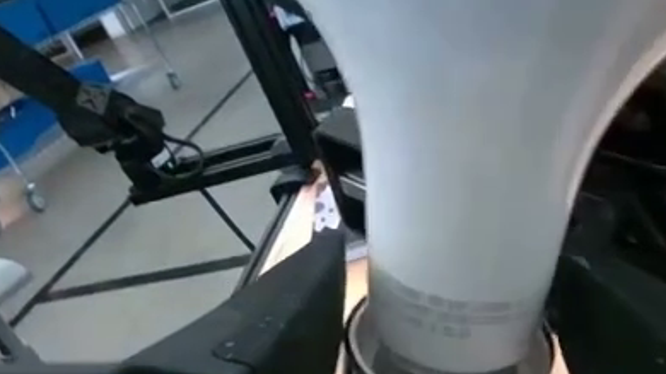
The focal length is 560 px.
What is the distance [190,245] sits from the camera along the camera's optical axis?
2351 millimetres

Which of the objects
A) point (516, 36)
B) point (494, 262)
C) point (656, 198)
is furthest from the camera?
point (656, 198)

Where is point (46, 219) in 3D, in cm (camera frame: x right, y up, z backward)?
(-155.0, -17.1, -323.8)

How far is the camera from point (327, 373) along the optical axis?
0.301 feet

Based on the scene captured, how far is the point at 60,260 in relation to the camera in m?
2.69

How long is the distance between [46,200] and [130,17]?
210.2cm

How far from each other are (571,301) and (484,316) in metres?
0.02

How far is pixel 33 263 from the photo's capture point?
2.78 metres

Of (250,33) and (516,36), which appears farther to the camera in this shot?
(250,33)

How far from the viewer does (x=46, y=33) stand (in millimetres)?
3615

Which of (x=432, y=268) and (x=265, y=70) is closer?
(x=432, y=268)

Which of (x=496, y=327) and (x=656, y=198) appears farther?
(x=656, y=198)

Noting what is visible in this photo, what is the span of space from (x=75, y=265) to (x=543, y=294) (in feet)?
9.12

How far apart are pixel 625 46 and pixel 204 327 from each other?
6.2 cm

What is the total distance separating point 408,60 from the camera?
0.227 feet

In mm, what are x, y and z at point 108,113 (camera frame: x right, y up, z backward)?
(-268, 90, -700)

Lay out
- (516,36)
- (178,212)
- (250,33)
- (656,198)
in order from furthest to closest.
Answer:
(178,212)
(250,33)
(656,198)
(516,36)

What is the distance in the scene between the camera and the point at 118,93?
2.353 ft

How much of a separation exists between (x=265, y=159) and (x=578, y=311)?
627 millimetres

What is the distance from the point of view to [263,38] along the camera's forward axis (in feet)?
2.02

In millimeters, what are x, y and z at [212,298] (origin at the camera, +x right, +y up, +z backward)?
(-403, -376, -1977)

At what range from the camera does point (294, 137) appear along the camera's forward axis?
0.67 m

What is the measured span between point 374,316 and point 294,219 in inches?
19.00
